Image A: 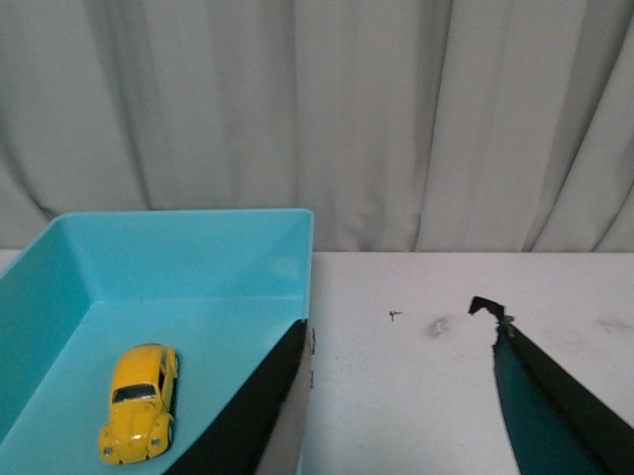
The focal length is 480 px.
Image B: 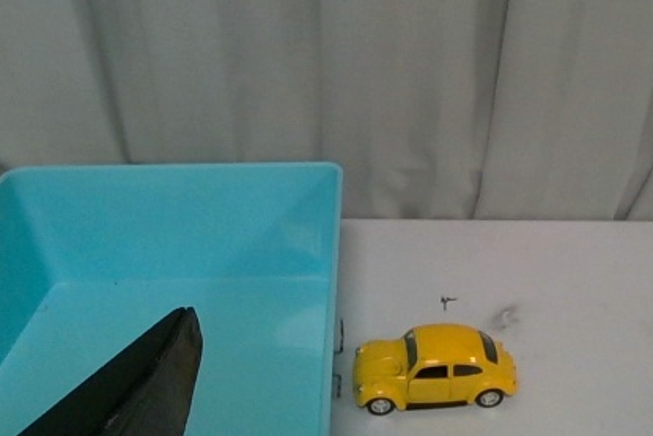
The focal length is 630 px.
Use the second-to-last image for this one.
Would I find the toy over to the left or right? left
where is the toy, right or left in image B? right
